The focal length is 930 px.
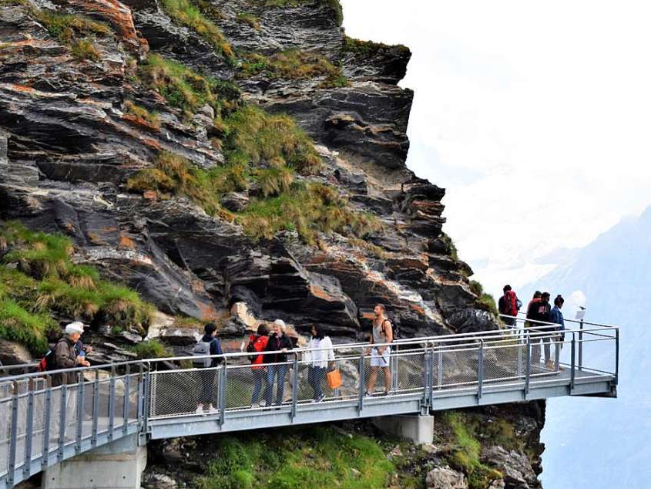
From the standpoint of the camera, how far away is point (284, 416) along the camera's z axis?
64.7 feet

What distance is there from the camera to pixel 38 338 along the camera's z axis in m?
19.7

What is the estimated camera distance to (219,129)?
2873 centimetres

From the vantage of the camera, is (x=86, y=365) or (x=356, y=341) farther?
(x=356, y=341)

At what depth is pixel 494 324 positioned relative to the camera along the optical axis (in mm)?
27719

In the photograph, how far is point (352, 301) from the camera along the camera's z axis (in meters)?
26.0

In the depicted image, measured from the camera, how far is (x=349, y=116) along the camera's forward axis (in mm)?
31503

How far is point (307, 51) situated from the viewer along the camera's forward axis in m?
34.4

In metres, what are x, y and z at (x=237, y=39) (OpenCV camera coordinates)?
(-3.23, -7.51, 34.07)

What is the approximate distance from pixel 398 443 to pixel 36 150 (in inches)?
476

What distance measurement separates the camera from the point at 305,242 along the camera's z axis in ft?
85.1

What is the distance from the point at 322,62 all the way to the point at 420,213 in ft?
24.0

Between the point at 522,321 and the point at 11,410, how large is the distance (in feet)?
61.6

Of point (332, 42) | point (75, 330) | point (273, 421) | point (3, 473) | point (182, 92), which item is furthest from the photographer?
point (332, 42)

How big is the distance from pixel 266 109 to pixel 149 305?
11.2 meters

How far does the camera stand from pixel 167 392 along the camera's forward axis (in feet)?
59.6

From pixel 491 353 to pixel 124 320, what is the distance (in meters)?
8.92

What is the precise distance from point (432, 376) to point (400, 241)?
746cm

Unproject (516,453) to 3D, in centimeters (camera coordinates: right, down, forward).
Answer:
(531, 582, 2571)

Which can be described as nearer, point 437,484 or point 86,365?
point 86,365

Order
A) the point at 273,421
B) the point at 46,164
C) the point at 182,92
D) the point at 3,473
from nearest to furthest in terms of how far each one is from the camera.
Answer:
the point at 3,473 < the point at 273,421 < the point at 46,164 < the point at 182,92

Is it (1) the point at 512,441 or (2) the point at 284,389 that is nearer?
(2) the point at 284,389

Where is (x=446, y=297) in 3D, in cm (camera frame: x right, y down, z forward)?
(369, 161, 2825)
